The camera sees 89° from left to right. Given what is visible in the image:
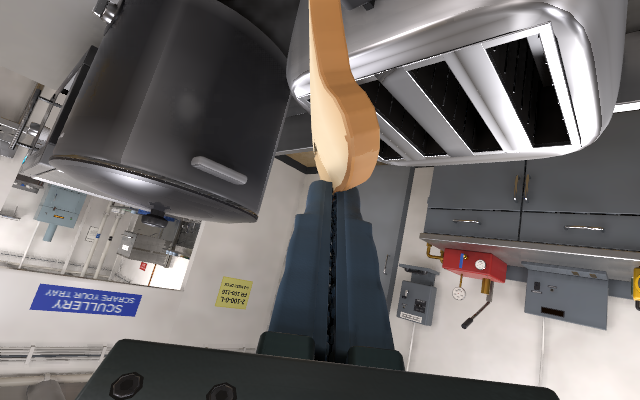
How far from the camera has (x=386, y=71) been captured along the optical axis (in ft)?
0.94

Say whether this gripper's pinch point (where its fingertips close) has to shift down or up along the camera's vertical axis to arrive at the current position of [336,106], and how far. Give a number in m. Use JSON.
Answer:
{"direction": "up", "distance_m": 0.034}

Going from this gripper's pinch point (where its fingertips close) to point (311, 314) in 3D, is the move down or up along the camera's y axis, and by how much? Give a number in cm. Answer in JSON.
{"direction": "down", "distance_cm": 3.1}

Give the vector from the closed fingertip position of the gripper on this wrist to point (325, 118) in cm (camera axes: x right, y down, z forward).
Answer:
(-0.4, -3.2, -3.1)

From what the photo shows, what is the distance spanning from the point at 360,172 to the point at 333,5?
0.234ft

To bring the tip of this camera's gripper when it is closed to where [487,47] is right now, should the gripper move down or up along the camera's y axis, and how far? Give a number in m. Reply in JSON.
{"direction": "up", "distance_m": 0.107}

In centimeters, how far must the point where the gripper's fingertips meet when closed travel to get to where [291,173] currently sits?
383.9

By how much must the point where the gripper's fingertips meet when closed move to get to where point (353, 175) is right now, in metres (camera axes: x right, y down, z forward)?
(0.007, -0.008, -0.034)

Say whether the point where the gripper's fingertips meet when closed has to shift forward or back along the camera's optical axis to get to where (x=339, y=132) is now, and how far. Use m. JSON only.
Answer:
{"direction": "back", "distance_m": 0.039}

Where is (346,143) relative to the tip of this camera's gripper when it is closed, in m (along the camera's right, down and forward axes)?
(0.004, -0.020, -0.042)

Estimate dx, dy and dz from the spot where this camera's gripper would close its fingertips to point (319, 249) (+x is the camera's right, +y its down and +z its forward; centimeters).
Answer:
(-0.7, 1.8, -5.9)

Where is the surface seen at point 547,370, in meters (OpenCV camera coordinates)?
(1.399, 1.049, 2.020)

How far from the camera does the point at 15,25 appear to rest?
2.385ft

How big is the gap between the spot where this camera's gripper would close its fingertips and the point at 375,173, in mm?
3390

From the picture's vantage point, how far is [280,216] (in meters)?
3.86

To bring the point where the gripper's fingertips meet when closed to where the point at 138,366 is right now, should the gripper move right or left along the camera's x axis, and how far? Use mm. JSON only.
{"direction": "left", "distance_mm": 37}

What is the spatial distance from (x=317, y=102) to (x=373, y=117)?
31 millimetres

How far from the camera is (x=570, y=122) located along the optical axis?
0.966 feet

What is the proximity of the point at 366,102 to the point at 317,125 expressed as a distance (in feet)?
0.10

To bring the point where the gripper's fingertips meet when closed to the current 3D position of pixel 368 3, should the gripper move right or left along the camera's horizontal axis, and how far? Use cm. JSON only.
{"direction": "right", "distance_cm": 3.2}
